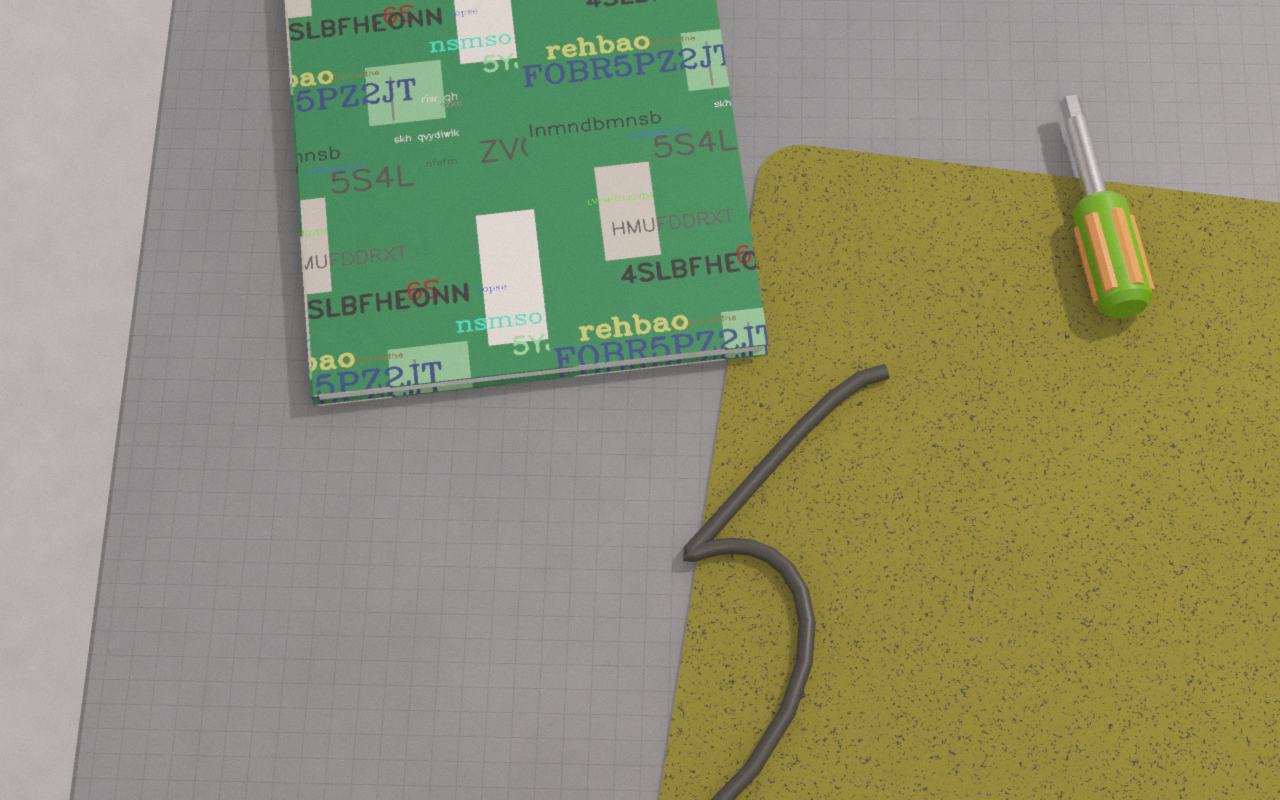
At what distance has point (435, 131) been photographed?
102.3cm

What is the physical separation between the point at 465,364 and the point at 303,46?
15.7 centimetres

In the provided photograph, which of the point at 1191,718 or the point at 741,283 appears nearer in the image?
the point at 1191,718

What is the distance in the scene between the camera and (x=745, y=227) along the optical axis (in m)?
1.001

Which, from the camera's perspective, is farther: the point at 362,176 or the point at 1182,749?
the point at 362,176

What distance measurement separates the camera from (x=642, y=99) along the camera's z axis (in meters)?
1.027

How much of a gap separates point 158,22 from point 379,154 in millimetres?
1101

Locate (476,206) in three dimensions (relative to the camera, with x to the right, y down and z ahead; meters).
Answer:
(-0.063, -0.074, 1.008)

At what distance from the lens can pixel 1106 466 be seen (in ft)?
3.166

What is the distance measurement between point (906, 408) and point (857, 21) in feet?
0.567

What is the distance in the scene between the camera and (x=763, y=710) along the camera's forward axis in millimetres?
928

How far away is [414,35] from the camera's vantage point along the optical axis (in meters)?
1.043

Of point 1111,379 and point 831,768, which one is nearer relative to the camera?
point 831,768

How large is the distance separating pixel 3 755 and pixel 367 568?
93.4 cm

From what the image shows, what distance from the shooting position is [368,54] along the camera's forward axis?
40.92 inches

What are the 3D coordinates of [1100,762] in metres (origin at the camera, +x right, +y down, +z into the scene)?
(0.160, 0.126, 0.917)

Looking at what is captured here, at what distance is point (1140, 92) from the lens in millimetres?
1036
